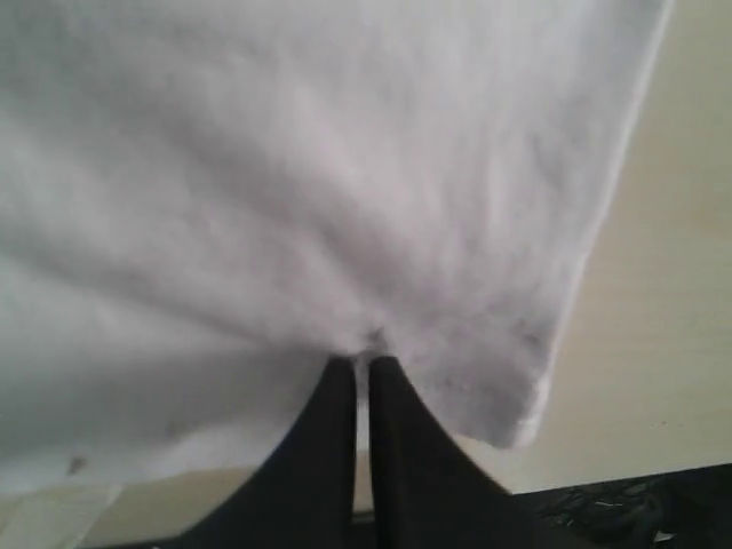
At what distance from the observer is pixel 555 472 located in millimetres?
188

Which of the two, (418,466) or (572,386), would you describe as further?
(572,386)

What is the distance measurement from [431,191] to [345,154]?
0.019 meters

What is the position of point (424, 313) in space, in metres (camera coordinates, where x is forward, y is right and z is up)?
(0.128, 0.014, -0.014)

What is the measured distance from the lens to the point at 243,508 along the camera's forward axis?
6.6 centimetres

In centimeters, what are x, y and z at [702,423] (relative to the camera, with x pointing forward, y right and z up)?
(18.5, 11.0, -5.6)

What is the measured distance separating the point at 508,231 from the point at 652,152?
0.032 meters

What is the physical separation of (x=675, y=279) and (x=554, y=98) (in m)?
0.063

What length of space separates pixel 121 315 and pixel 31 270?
1.8cm

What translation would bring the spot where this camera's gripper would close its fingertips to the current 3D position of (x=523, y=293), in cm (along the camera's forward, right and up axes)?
(0.9, 3.7, 2.2)

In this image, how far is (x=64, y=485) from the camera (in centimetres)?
13.5

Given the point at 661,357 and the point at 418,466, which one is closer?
the point at 418,466

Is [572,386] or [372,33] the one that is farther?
[572,386]

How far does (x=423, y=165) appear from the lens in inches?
4.21

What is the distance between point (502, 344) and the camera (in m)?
0.137

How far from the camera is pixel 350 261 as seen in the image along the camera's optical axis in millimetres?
115

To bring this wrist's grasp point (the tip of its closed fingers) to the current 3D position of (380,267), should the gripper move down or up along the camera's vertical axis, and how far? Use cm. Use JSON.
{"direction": "up", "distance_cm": 2.9}

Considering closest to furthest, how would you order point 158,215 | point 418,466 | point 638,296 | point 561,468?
point 418,466 < point 158,215 < point 638,296 < point 561,468

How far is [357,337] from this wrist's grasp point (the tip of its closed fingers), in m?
0.014

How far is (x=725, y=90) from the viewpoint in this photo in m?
0.106

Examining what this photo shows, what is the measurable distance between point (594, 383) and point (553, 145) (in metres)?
0.082

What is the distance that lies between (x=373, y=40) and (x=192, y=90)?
3.1cm

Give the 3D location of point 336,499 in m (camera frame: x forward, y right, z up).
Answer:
(0.068, -0.003, -0.030)

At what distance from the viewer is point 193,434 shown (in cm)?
13.3

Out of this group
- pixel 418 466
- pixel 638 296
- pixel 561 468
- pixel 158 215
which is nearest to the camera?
pixel 418 466

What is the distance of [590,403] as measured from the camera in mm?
167

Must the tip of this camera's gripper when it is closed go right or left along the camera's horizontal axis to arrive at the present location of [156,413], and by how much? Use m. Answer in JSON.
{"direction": "left", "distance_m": 0.046}
